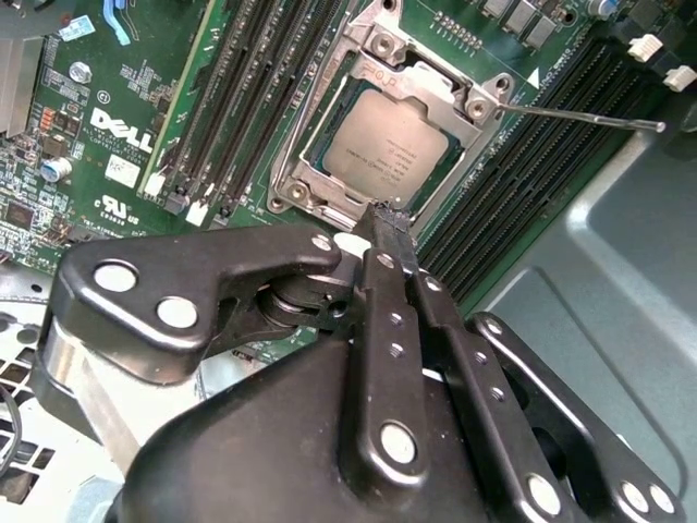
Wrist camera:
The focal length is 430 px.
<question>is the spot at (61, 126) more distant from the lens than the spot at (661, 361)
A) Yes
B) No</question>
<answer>A</answer>
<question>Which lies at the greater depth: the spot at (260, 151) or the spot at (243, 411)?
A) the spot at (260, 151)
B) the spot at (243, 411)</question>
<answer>A</answer>
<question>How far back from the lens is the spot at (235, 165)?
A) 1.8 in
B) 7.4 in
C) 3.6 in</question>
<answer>B</answer>
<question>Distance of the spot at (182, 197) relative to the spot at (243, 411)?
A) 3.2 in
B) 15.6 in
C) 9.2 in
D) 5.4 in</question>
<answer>D</answer>
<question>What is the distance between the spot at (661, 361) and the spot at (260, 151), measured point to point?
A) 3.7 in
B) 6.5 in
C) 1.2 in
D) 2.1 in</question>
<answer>B</answer>
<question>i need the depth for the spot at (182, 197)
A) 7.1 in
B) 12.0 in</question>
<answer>A</answer>
